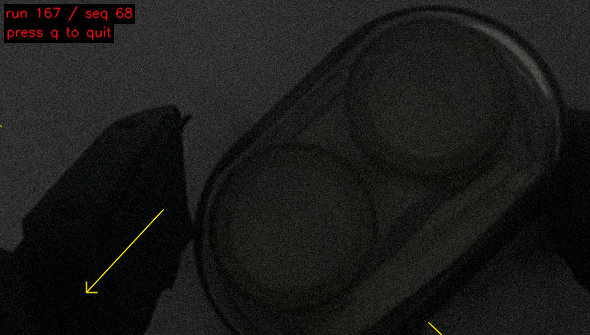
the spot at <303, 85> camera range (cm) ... 10
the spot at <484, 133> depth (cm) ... 9
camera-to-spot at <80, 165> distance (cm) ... 8
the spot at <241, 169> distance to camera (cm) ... 10
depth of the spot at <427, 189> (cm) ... 10
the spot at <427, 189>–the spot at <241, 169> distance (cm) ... 3
